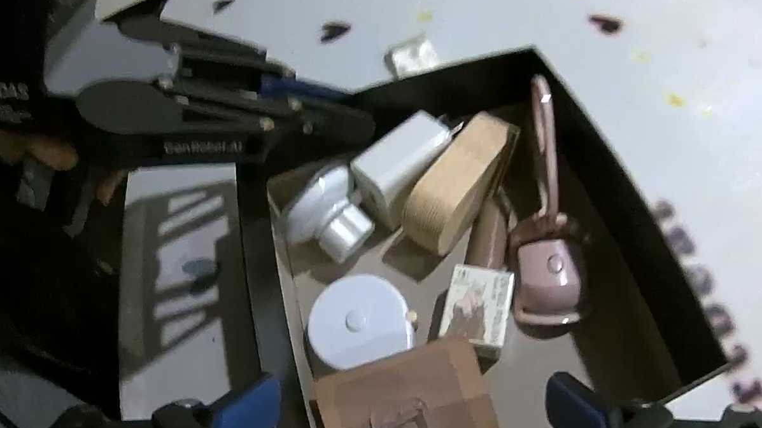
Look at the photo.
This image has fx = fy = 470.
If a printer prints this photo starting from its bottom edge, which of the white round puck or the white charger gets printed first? the white round puck
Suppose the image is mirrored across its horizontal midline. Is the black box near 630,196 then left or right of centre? right
